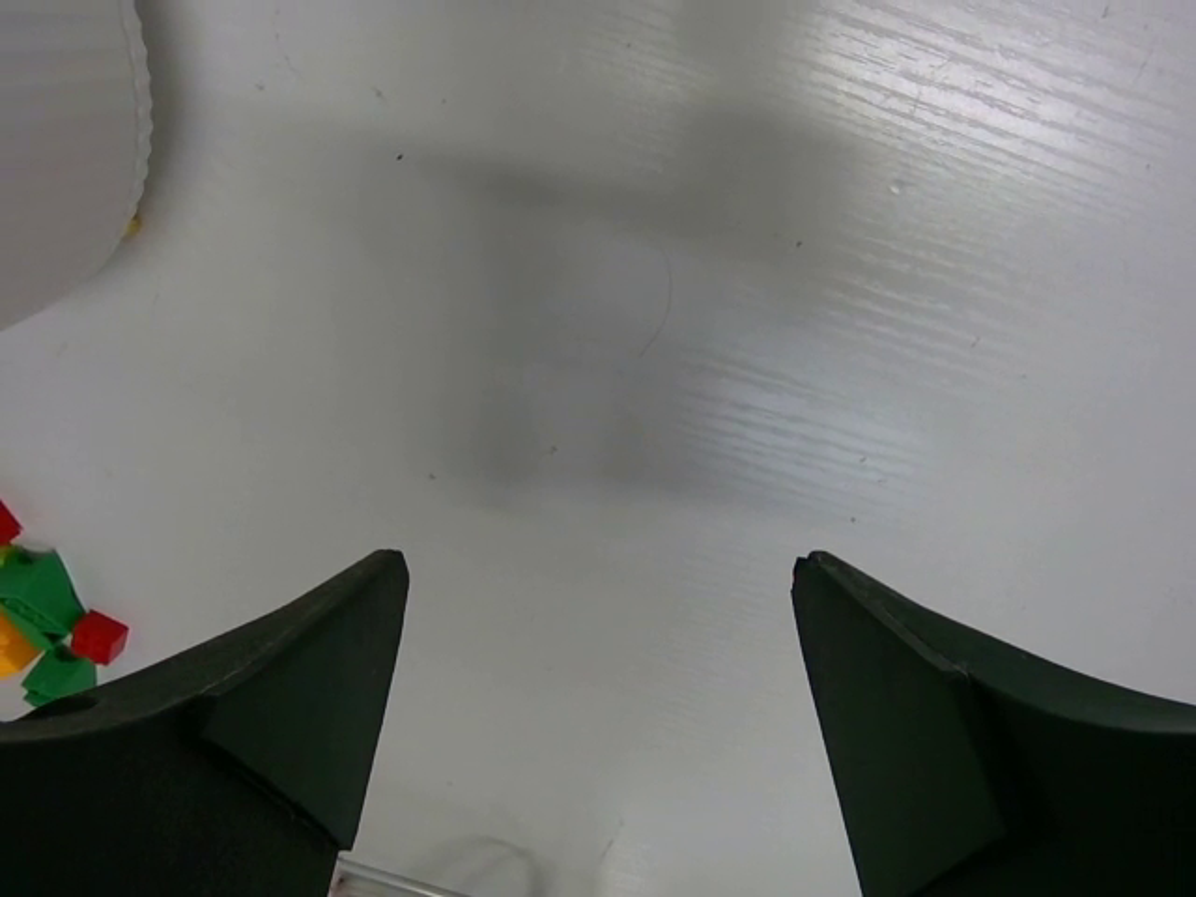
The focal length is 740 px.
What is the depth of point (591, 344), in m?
0.199
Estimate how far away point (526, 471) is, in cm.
22.3
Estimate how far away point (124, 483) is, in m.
0.250
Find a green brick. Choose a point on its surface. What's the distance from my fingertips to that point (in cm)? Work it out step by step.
Where the fingertips would meet: at (597, 564), depth ≈ 14.9 cm
Green brick: at (40, 602), depth ≈ 27.2 cm
Forward = object depth − fingertip depth = 27.2 − 14.9 = 12.3 cm
Right of the fingertips ≈ -21.1 cm
Down from the fingertips ≈ 3.3 cm
Distance = √(forward² + right² + down²) = √(12.3² + (-21.1)² + 3.3²) = 24.6 cm
